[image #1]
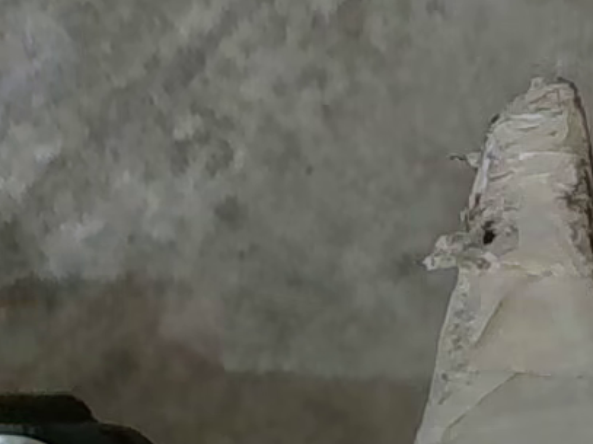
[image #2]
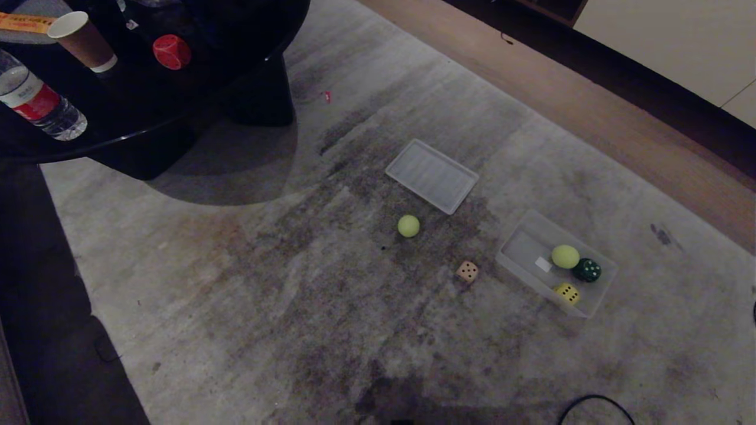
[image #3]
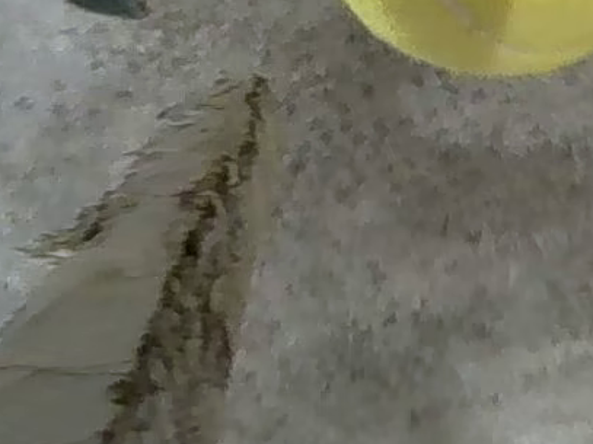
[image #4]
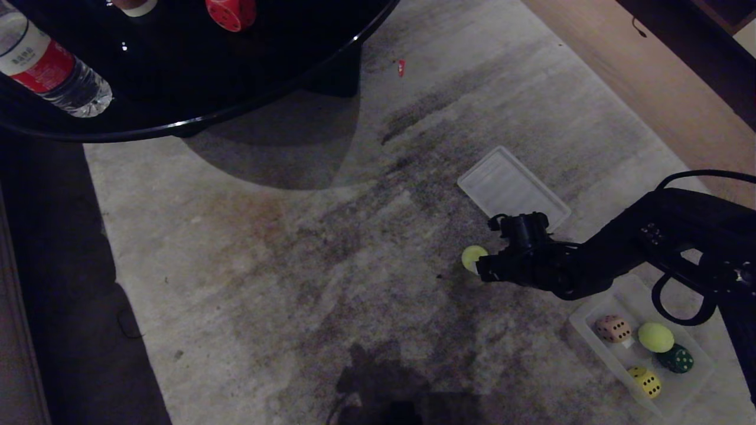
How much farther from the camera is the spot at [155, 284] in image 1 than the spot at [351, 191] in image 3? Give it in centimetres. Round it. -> 46 centimeters
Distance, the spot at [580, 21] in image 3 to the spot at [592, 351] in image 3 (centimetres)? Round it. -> around 12 centimeters
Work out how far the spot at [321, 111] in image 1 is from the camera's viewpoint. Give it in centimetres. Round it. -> around 68 centimeters
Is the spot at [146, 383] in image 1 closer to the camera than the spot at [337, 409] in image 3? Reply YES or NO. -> NO
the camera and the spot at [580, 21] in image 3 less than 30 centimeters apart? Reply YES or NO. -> YES
